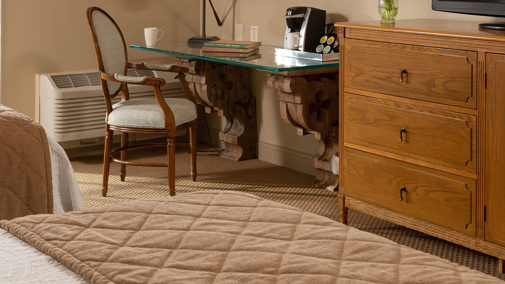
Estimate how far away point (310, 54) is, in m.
3.74
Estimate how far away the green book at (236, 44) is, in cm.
385.9
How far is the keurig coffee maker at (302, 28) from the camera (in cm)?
386.1
